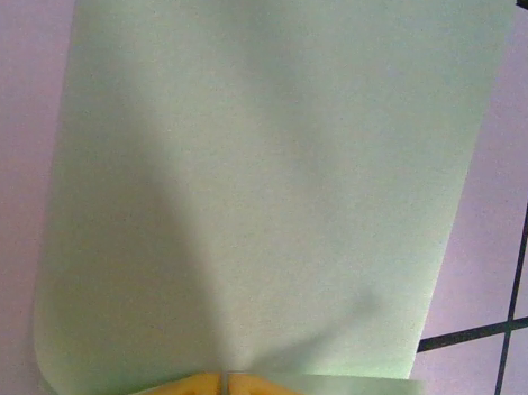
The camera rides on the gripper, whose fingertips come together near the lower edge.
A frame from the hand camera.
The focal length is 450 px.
Along the gripper's pointing direction, how far is the fingertip plane from the paper located at (270,118)? Report lengths in millimetres. Tell me briefly.

Close to 22 mm.

From the gripper's perspective, how far above or below its aim is the paper located at (270,118)? Report lengths in millimetres. Tell me briefly.

53 mm up relative to the gripper axis.

How far left or right of the fingertips is the paper located at (270,118)? Report lengths in millimetres. Tell me briefly.

Approximately 10 mm right.

